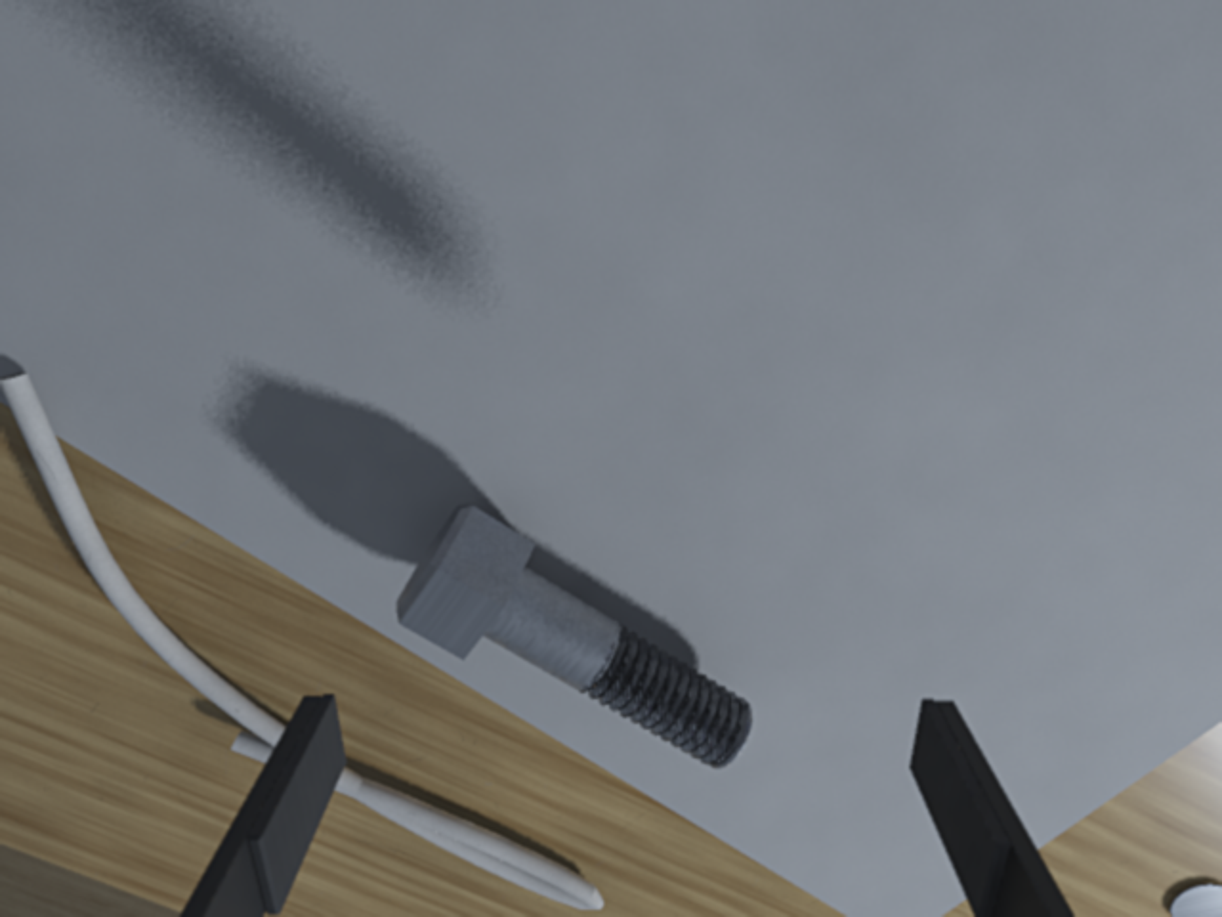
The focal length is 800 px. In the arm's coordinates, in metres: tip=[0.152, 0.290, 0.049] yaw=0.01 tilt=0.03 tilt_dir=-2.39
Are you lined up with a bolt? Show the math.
Bolt: at (564, 637)
Going straight down, the gripper lands at: (631, 549)
Error right in the image ≈ -0.015 m
Error up in the image ≈ -0.010 m
Image right, in the arm's axes = (cos(yaw), sin(yaw)) = (cos(0.01), sin(0.01)) = (1.000, 0.010)
Image up, in the arm's axes = (-sin(yaw), cos(yaw)) = (-0.010, 1.000)
Move = error right · image right + error up · image up = -0.015 · (1.000, 0.010) + (-0.010) · (-0.010, 1.000) = (-0.015, -0.010) m
Goal = tip + move = (0.152, 0.290) + (-0.015, -0.010) = (0.137, 0.280) m
Distance to move = √((-0.015)² + (-0.010)²) = 0.018 m
Lined up (within 0.02 m)? 0.018 < 0.02, so yes
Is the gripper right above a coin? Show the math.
Coin: at (1198, 900)
Going straight down, the gripper lands at: (631, 549)
Error right in the image ≈ 0.179 m
Error up in the image ≈ -0.125 m
Image right, in the arm's axes = (cos(yaw), sin(yaw)) = (cos(0.01), sin(0.01)) = (1.000, 0.010)
Image up, in the arm's axes = (-sin(yaw), cos(yaw)) = (-0.010, 1.000)
Move = error right · image right + error up · image up = 0.179 · (1.000, 0.010) + (-0.125) · (-0.010, 1.000) = (0.180, -0.123) m
Goal = tip + move = (0.152, 0.290) + (0.180, -0.123) = (0.332, 0.167) m
Distance to move = √(0.180² + (-0.123)²) = 0.218 m
Lined up (within 0.02 m)? 0.218 ≥ 0.02, so no
